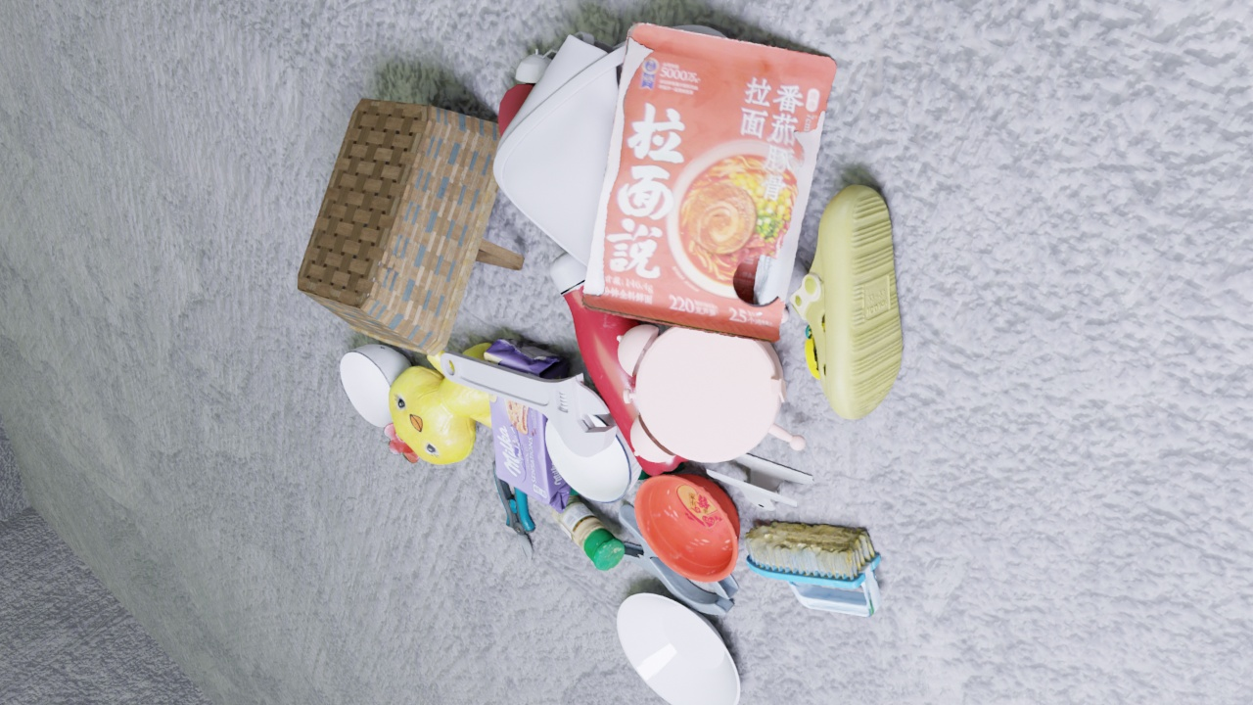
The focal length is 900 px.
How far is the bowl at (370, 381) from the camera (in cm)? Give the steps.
Opposite edges: (378, 344), (378, 427)
Actual size across the view ≈ 11.3 cm
Size in pixels = 427 - 344 = 83 px
Distance = focal length · actual size / size in pixels = 900 · 11.3 / 83 = 122.5 cm
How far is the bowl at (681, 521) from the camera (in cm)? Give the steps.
Opposite edges: (694, 474), (694, 581)
Actual size across the view ≈ 11.4 cm
Size in pixels = 581 - 474 = 107 px
Distance = focal length · actual size / size in pixels = 900 · 11.4 / 107 = 95.9 cm
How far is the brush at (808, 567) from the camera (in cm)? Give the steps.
Opposite edges: (745, 548), (880, 561)
Actual size across the view ≈ 13.3 cm
Size in pixels = √((880 - 745)² + (561 - 548)²) = 136 px
Distance = focal length · actual size / size in pixels = 900 · 13.3 / 136 = 88.0 cm
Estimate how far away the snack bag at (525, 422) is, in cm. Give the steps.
Opposite edges: (526, 347), (529, 496)
Actual size across the view ≈ 17.4 cm
Size in pixels = √((529 - 526)² + (496 - 347)²) = 149 px
Distance = focal length · actual size / size in pixels = 900 · 17.4 / 149 = 105.1 cm
